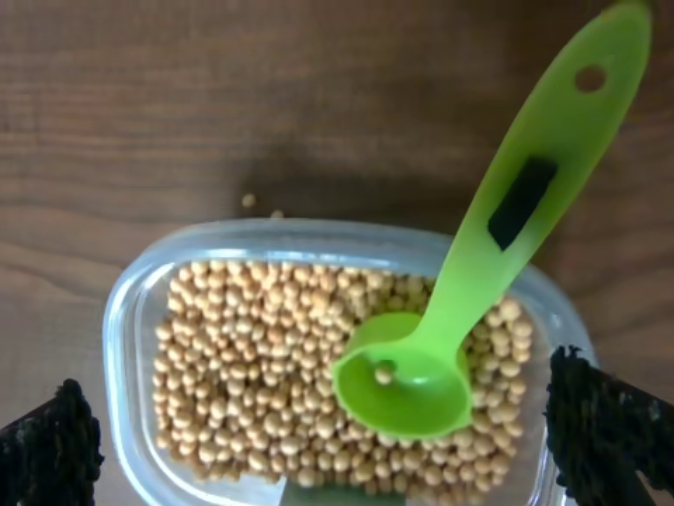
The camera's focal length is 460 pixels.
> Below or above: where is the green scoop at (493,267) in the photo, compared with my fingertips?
above
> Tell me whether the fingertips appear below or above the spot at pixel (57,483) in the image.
above
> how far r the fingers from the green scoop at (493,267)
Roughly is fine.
~7cm
